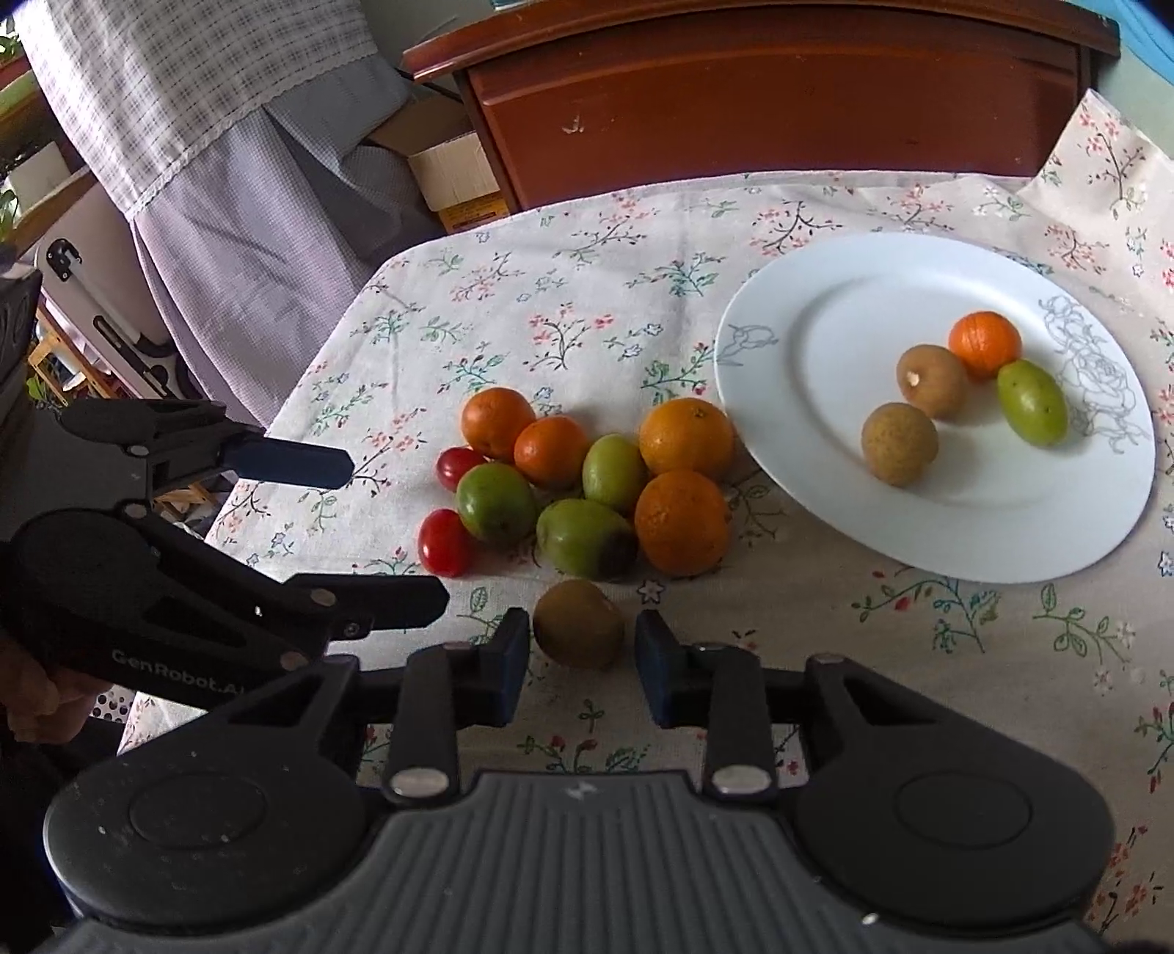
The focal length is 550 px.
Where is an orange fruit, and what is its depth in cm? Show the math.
Position in the image: (682, 514)
Edge pixels: (664, 473), (700, 572)
Span in pixels = sqrt((700 - 664)^2 + (572 - 473)^2) = 105 px
True span ≈ 3.3 cm
Depth = focal length * true span / span in pixels = 550 * 3.3 / 105 = 17.3 cm
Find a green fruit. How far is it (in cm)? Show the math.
Position in the image: (585, 538)
Edge pixels: (537, 533), (636, 544)
Span in pixels = sqrt((636 - 537)^2 + (544 - 533)^2) = 100 px
True span ≈ 3.4 cm
Depth = focal length * true span / span in pixels = 550 * 3.4 / 100 = 18.7 cm
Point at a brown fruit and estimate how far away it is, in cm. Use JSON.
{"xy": [931, 376], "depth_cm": 16.7}
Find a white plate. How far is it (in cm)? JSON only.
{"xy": [813, 336], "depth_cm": 22.2}
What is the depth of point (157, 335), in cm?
58.7
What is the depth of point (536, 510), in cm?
20.3
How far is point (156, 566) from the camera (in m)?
0.110
